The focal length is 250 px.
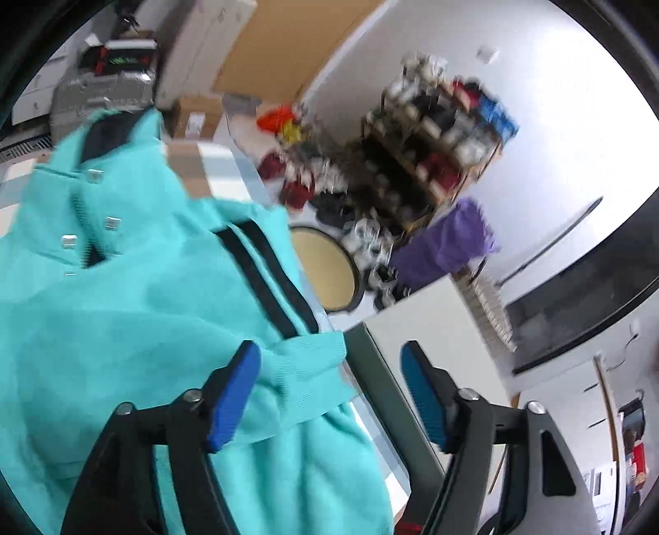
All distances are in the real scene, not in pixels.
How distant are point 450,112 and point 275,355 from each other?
111.5cm

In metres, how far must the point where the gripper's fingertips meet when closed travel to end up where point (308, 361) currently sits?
0.093

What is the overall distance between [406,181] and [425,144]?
8.44 inches

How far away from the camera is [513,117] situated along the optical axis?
790 mm

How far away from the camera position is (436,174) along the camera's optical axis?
0.964 metres

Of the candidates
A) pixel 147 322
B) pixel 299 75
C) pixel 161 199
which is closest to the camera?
pixel 147 322

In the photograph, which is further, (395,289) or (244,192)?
(395,289)

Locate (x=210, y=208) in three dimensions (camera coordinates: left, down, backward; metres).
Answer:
(0.134, -0.080, -0.255)

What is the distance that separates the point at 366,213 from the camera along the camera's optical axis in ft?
3.962

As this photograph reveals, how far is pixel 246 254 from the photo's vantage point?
23.4 cm

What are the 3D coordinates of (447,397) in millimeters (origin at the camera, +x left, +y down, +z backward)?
(-38, 38, -69)

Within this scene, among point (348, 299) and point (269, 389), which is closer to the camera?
point (269, 389)

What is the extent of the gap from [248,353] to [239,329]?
118 mm

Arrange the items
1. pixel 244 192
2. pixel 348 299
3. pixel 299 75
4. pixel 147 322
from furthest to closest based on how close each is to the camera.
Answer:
1. pixel 299 75
2. pixel 348 299
3. pixel 244 192
4. pixel 147 322

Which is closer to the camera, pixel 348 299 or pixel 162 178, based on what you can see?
pixel 162 178

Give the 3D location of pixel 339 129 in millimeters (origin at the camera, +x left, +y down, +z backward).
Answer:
(-64, -999, -1482)

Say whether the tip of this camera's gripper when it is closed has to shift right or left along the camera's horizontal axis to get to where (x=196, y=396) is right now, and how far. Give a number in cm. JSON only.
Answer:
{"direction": "left", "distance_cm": 4.2}

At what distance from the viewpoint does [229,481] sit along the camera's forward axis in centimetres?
14.7

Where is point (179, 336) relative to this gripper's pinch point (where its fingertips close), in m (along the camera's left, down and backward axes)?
(0.108, 0.006, -0.027)

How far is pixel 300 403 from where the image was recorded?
199 millimetres

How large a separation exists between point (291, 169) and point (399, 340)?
912mm

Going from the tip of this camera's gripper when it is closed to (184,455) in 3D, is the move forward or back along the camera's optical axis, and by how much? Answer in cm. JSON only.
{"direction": "back", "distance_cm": 8.7}

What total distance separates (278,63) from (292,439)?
1.941 metres

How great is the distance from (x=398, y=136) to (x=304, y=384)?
1.179 metres

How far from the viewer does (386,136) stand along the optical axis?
1064 mm

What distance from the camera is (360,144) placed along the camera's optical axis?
3.973 ft

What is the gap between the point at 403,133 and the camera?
1.017 m
